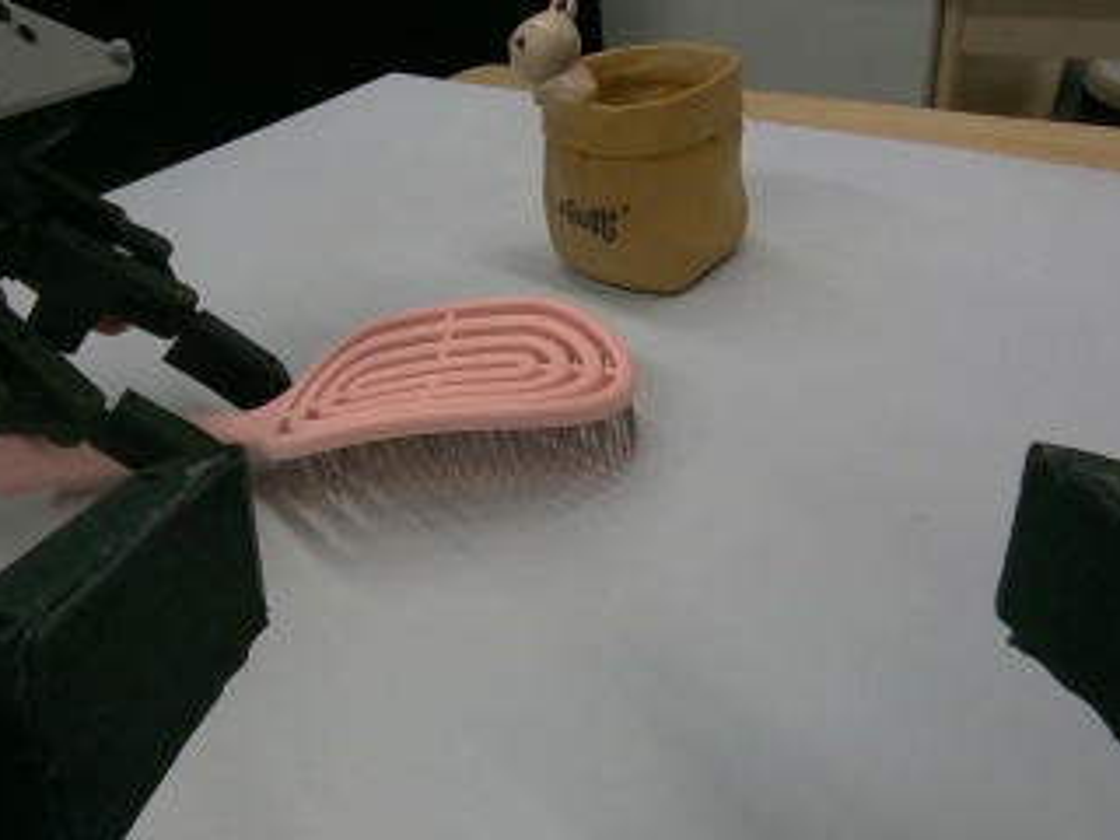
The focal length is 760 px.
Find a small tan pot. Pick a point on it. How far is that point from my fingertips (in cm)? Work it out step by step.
Where the fingertips would meet: at (618, 463), depth ≈ 11.2 cm
Small tan pot: at (645, 183), depth ≈ 27.6 cm
Ahead = object depth - fingertip depth = 27.6 - 11.2 = 16.4 cm
Right of the fingertips ≈ 2.3 cm
Down from the fingertips ≈ -9.2 cm
Straight-line distance = √(ahead² + right² + down²) = √(16.4² + 2.3² + (-9.2)²) = 18.9 cm
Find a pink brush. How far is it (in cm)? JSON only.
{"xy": [474, 390], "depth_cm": 22.4}
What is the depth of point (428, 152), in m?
0.50
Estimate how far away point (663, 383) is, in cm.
26.4
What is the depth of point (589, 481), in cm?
23.3
